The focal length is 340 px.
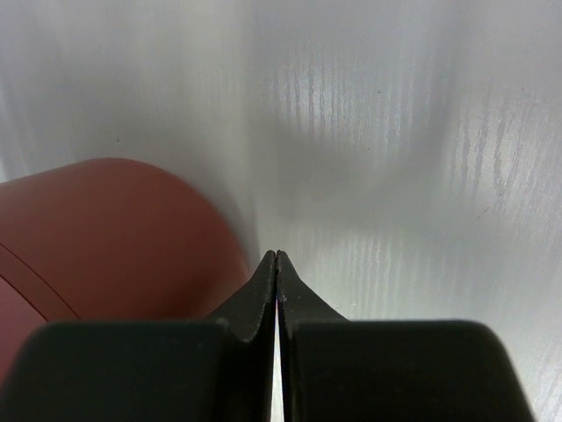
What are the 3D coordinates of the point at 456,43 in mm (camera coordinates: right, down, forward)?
(60, -57, 116)

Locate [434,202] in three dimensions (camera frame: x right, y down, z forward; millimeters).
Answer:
(63, -4, 138)

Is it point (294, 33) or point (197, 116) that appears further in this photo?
point (197, 116)

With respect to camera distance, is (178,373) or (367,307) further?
(367,307)

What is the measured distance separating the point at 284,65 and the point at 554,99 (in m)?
0.10

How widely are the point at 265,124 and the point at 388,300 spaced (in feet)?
0.33

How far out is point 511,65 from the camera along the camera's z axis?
0.11m

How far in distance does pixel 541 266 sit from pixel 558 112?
58 mm

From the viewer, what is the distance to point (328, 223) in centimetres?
16.0

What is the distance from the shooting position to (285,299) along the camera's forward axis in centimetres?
9.3

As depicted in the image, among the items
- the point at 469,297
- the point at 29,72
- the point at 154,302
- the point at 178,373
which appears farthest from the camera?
the point at 29,72

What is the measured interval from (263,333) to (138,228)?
9.0cm

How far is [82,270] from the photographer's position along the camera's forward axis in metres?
0.11

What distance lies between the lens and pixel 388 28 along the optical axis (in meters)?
0.12

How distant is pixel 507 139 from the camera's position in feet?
0.40

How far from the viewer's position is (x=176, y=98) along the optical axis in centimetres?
16.5

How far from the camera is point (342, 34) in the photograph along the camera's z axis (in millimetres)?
128

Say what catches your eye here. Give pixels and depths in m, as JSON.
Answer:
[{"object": "red wall", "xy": [114, 237], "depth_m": 0.128}]
